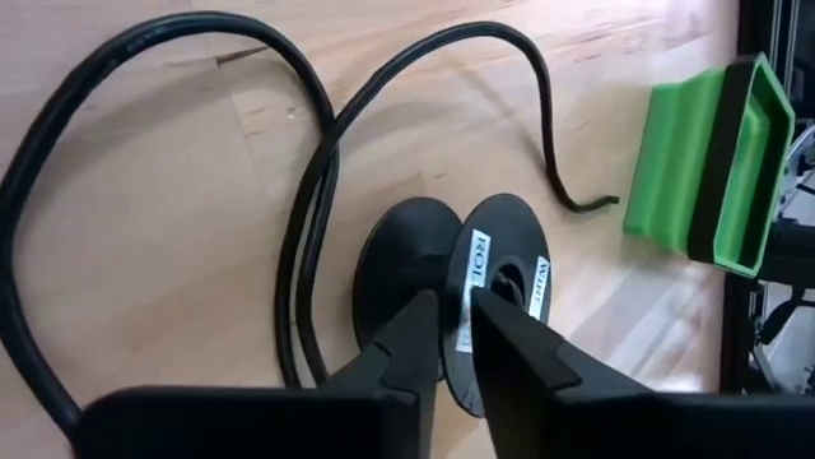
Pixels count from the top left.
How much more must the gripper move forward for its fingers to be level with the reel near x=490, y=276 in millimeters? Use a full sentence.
The along-axis distance from the fingertips to the reel near x=490, y=276 works out to 13 mm.
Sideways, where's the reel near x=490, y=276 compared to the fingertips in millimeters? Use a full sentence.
The horizontal offset in the image from the tool tip to the reel near x=490, y=276 is 13 mm right.
